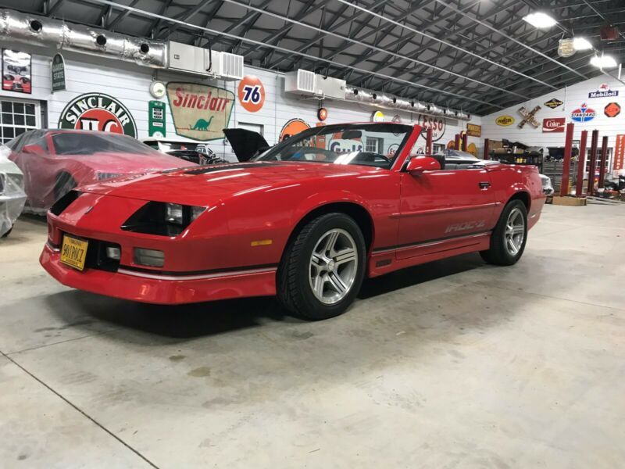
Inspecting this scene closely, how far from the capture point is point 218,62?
36.1 feet

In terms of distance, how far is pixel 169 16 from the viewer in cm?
991

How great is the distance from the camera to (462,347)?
2322 mm

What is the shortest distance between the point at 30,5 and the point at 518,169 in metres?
8.74

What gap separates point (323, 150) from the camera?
3305 mm

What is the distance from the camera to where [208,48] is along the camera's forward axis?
11258mm

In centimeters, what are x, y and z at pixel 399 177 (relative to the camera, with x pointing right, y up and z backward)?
(55, 36, -295)

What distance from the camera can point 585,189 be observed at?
690 inches

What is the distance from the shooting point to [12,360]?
2014mm

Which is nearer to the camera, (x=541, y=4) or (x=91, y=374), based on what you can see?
(x=91, y=374)

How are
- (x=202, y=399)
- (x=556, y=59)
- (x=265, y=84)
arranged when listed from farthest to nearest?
(x=556, y=59)
(x=265, y=84)
(x=202, y=399)

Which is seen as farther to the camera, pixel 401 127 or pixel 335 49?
pixel 335 49

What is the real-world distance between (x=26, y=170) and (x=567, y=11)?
1555 centimetres

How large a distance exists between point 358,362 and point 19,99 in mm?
9113

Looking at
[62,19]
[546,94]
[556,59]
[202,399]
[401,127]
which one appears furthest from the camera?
[546,94]

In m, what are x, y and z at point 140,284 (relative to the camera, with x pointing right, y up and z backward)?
(-0.78, -0.22, -2.11)

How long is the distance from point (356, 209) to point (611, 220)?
27.9 feet

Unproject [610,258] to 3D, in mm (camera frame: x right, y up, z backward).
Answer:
(3149, -252, -4938)

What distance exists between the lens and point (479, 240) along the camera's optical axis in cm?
388

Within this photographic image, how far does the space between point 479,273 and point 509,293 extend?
0.64m

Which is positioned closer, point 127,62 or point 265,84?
point 127,62

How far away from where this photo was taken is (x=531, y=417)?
167 cm

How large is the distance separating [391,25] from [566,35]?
7300 mm
